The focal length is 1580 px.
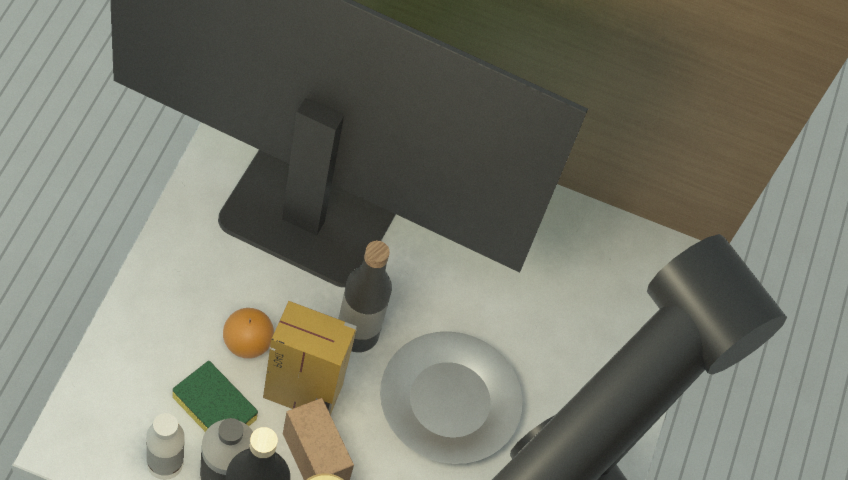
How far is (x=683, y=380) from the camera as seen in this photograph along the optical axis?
1.709m

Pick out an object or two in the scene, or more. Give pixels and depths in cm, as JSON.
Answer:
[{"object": "plate", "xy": [451, 397], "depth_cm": 214.2}, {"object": "bottle", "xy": [165, 447], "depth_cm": 194.8}]

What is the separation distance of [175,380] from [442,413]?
1.178 feet

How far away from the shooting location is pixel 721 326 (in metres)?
1.683

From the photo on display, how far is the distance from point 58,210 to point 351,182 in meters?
1.034

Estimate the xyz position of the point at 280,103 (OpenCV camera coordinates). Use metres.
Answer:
(-0.186, -0.177, 2.052)

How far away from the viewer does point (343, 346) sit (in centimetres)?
196.2

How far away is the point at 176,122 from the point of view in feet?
10.216

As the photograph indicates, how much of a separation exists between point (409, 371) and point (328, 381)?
180 mm

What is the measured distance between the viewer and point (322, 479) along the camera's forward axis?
1.945 m

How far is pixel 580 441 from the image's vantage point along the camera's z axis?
1.693m

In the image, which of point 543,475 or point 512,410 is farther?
point 512,410

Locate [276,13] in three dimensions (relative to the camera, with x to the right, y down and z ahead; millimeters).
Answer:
(-177, -272, 1902)

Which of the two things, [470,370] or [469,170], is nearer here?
[469,170]

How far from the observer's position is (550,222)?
7.573 feet

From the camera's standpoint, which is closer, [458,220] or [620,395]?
[620,395]

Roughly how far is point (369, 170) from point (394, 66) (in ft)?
0.775

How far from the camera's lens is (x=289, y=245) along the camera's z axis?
221.5 centimetres
